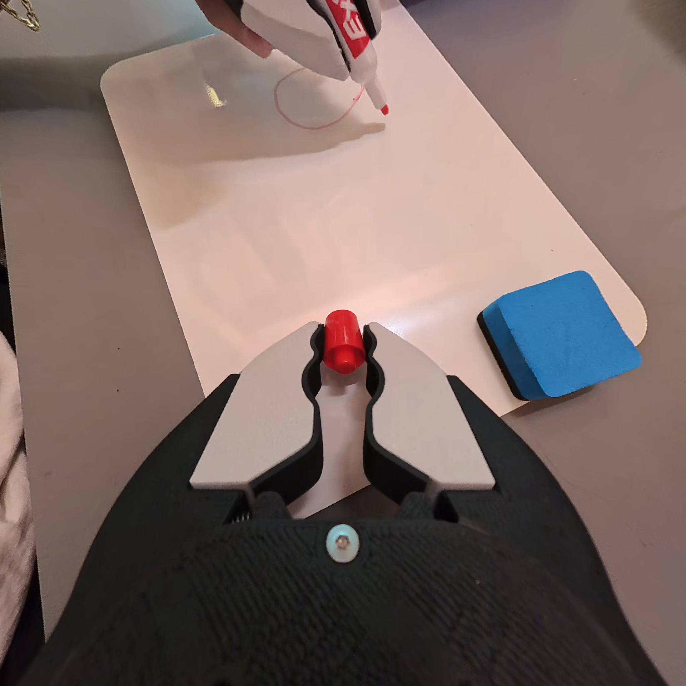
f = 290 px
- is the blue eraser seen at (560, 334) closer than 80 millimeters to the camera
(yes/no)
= No
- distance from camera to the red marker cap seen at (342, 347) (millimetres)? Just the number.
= 117
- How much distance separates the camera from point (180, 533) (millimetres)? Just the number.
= 55
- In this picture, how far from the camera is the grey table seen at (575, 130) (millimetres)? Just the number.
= 193
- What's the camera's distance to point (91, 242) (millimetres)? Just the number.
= 168
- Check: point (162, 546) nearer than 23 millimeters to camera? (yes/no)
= No
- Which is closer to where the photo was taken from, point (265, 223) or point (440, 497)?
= point (440, 497)
